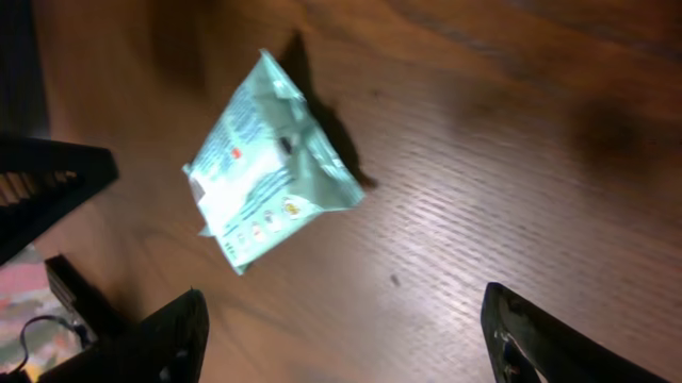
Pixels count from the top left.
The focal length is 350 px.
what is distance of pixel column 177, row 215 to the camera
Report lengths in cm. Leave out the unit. 28.0
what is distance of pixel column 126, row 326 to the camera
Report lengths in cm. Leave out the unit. 42.7
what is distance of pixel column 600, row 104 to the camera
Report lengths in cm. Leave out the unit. 10.9
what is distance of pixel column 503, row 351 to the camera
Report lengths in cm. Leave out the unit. 8.2
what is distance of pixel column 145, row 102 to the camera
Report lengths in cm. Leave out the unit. 26.2
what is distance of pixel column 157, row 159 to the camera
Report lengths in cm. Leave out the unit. 27.4
